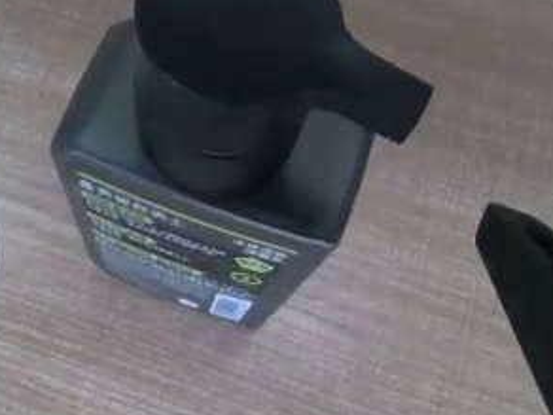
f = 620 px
(1) depth of the bottle near x=216, y=137
Options: 9.6 cm | 19.3 cm | 2.4 cm | 4.8 cm
Solution: 9.6 cm
(2) depth of the point at x=264, y=296
Options: 25.3 cm | 10.1 cm | 16.0 cm
Solution: 16.0 cm
(3) depth of the point at x=271, y=175
Options: 6.9 cm | 11.5 cm
Solution: 11.5 cm
(4) depth of the point at x=78, y=311
Options: 19.3 cm | 13.8 cm | 9.9 cm
Solution: 19.3 cm
(5) depth of the point at x=55, y=328
Options: 83.0 cm | 173.3 cm | 19.0 cm | 39.7 cm
Solution: 19.0 cm
(6) depth of the point at x=546, y=173
Options: 24.6 cm | 15.6 cm
Solution: 24.6 cm
